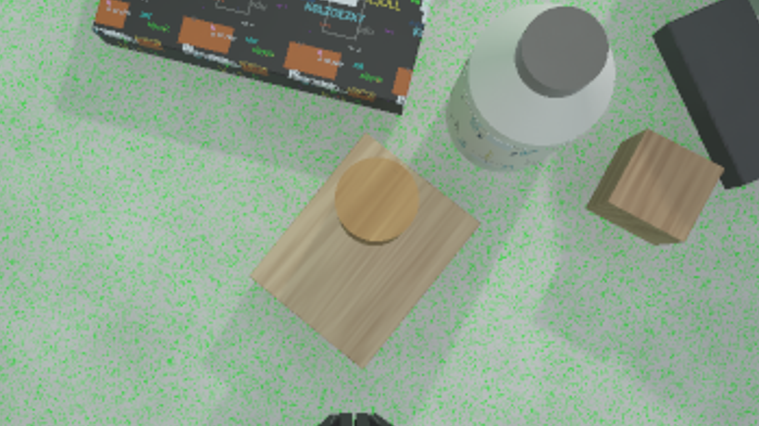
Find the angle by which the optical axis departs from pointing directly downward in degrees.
5
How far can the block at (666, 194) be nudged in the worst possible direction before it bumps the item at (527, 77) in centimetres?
2.8
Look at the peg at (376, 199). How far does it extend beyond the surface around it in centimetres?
5.0
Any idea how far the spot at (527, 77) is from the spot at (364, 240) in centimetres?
9.2
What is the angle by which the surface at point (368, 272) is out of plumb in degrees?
90
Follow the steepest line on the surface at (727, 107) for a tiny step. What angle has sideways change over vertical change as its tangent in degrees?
90
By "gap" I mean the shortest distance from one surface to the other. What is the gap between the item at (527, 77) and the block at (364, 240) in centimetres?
2.5
